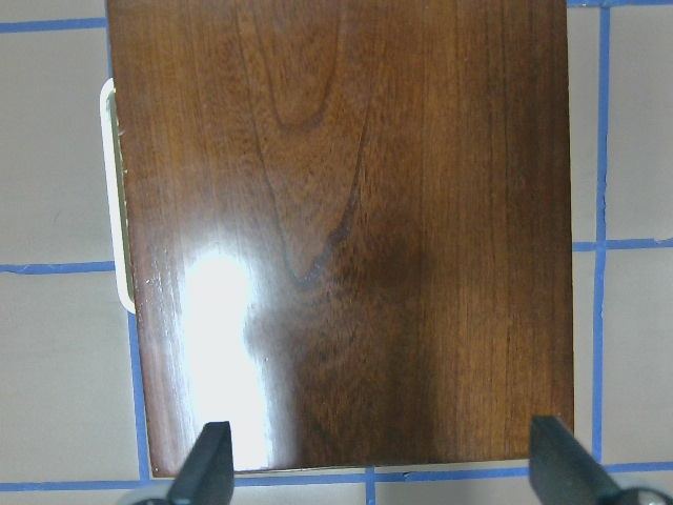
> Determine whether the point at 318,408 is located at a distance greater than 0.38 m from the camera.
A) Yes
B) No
B
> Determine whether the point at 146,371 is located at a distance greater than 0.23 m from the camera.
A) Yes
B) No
A
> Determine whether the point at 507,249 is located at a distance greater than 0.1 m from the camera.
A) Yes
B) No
A
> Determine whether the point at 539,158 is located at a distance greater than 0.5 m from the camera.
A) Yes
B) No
B
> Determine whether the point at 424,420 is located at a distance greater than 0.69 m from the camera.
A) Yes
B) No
B
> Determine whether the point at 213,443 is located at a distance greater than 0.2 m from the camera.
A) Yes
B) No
B
